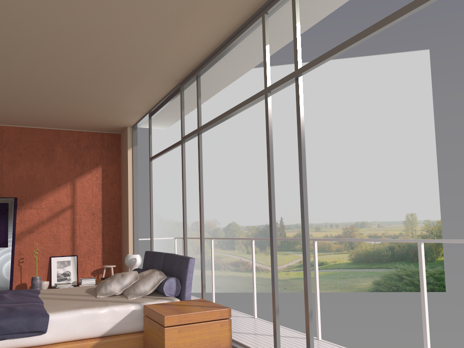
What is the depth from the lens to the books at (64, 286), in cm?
766.5
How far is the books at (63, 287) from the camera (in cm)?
767.5
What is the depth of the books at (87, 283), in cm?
783.1
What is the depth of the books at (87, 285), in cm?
781.1
